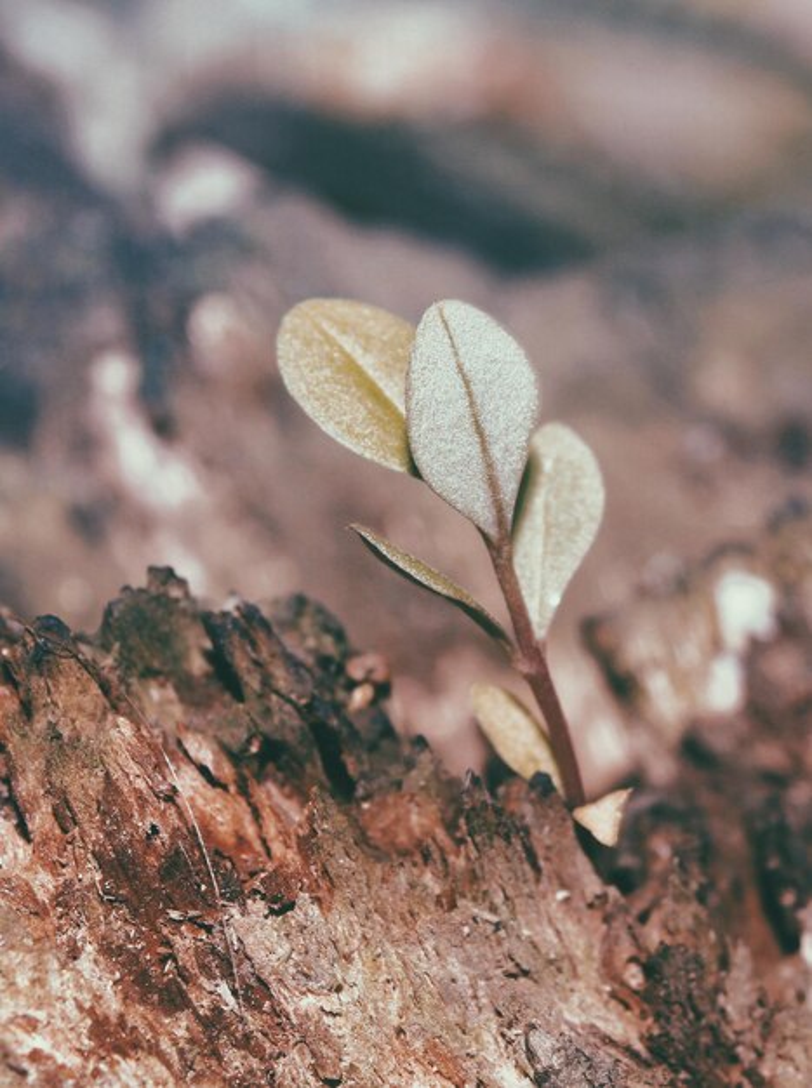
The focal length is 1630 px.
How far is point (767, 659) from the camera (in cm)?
18.8
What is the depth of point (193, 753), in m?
0.14
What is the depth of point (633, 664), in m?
0.19
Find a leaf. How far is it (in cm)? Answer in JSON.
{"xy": [470, 412], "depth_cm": 14.2}
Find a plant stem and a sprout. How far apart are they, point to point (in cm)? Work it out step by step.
Plant stem: pixel (538, 671), depth ≈ 14.8 cm
Sprout: pixel (477, 471), depth ≈ 14.4 cm
Difference across the image ≈ 1.9 cm
Depth difference = 14.8 - 14.4 = 0.4 cm
Distance = √(difference across the image² + depth difference²) = √(1.9² + 0.4²) = 1.9 cm
